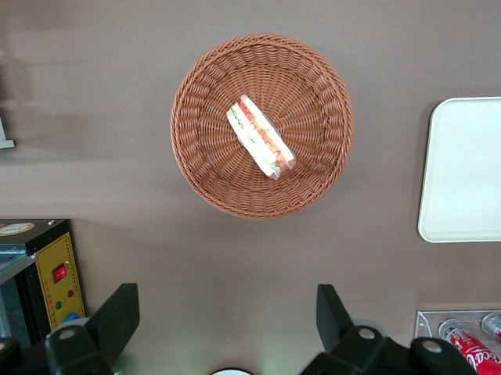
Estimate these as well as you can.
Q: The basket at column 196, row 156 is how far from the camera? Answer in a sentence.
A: From the viewpoint of this photo, the basket at column 196, row 156 is 53.1 cm away.
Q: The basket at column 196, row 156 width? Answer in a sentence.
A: The estimated width of the basket at column 196, row 156 is 29.3 cm.
